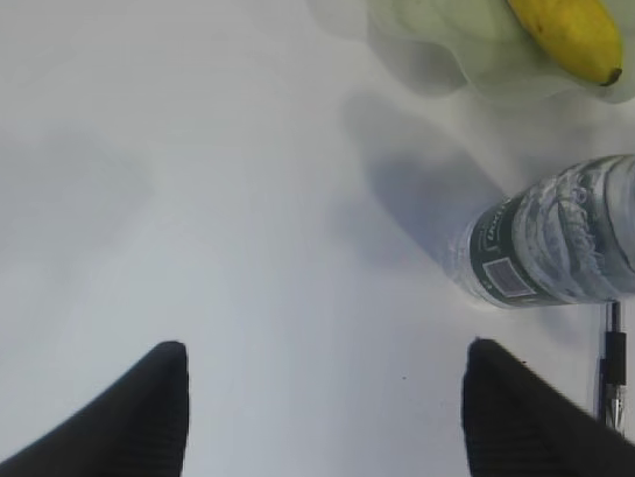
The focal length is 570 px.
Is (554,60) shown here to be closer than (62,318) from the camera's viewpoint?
No

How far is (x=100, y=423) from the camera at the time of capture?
3.36 inches

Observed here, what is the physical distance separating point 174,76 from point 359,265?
153 mm

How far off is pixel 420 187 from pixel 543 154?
83mm

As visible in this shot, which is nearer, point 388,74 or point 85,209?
point 85,209

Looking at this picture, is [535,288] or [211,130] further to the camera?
[211,130]

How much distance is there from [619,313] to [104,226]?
0.988ft

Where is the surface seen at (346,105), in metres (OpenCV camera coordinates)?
(0.018, -0.080, 0.344)

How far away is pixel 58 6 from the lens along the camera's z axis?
32.9 centimetres

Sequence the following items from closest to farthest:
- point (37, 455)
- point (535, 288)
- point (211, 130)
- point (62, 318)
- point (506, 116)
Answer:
point (37, 455) → point (535, 288) → point (62, 318) → point (211, 130) → point (506, 116)

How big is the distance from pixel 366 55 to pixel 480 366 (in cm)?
27.9

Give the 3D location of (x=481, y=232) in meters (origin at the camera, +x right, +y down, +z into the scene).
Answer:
(0.086, -0.003, 0.299)

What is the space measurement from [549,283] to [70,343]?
0.24m

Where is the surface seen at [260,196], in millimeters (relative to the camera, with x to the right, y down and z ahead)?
(-33, -24, 329)

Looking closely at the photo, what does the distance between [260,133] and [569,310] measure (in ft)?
0.69

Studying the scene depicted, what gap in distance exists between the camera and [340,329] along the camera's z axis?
1.059 feet

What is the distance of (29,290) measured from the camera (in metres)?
0.30

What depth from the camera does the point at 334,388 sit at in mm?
317

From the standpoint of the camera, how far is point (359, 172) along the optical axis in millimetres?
339

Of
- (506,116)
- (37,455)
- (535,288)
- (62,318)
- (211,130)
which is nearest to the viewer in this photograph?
(37,455)

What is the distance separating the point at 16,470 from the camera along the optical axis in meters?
0.07

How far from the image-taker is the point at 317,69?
34.5cm

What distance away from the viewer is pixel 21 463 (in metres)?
0.08
